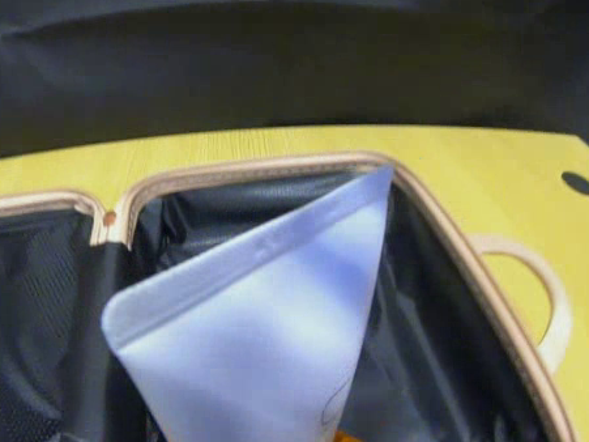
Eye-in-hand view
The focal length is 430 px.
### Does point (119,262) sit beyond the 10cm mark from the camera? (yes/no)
yes

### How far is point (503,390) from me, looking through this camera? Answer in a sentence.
The image puts point (503,390) at a depth of 18.6cm.

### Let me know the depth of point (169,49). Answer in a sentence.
Point (169,49) appears at a camera distance of 38.1cm.

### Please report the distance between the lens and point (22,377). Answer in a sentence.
The z-distance from the camera to point (22,377) is 18.3cm.

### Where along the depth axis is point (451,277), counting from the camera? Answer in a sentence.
The distance from the camera to point (451,277) is 24.7cm.

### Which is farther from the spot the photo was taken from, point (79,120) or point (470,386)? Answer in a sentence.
Checking point (79,120) against point (470,386), the farther from the camera turns out to be point (79,120).

